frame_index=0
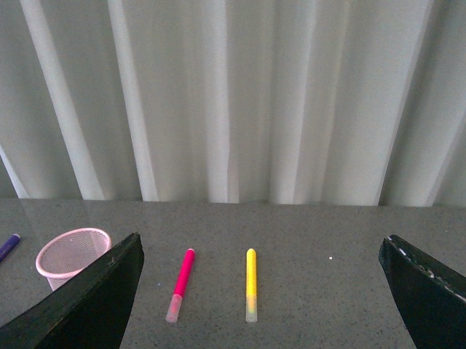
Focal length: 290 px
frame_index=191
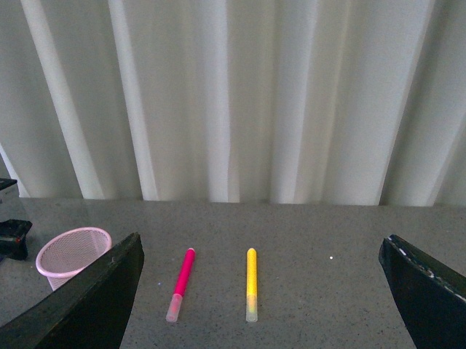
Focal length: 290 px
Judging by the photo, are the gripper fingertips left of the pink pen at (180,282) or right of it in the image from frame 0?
right

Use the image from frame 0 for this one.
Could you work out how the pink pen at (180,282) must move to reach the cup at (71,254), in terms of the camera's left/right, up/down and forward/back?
left 5.7 inches, up 2.1 inches, back 1.7 inches

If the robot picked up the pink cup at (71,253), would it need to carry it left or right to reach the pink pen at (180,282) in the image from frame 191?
right

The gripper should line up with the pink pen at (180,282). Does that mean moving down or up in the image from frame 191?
down

